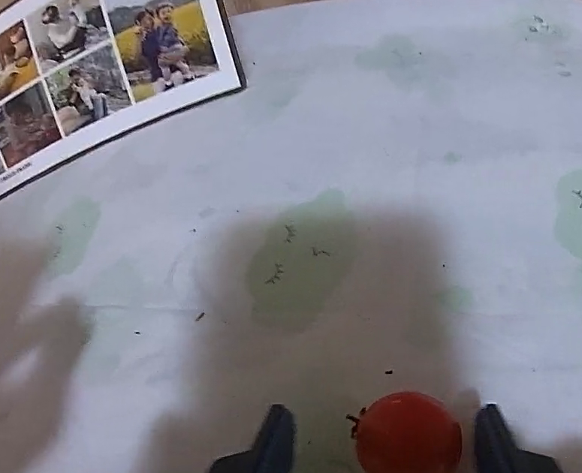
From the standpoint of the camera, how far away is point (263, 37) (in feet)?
1.195

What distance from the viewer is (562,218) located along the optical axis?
15.7 cm

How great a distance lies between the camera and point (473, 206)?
17.5 cm

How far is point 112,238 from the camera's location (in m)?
0.236

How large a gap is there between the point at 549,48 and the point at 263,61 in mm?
212

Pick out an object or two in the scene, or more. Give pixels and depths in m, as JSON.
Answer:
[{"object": "small round red tomato", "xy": [408, 442], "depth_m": 0.099}, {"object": "worktop", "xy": [536, 125], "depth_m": 0.204}]

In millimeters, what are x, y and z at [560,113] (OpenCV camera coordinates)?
(136, -69, 206)

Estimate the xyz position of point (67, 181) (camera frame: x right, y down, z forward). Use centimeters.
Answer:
(-16.6, -4.5, 31.3)

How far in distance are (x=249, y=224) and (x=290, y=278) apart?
42 mm

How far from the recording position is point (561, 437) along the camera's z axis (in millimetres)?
102

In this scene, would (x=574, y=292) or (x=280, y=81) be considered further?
(x=280, y=81)

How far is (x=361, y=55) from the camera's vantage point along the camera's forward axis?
1.013ft

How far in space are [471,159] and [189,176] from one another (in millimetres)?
149

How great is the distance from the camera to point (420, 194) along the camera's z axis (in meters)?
0.189

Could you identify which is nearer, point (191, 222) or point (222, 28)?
point (191, 222)

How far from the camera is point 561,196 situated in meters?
0.166

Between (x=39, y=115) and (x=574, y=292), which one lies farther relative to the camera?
(x=39, y=115)

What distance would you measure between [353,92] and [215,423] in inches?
8.12
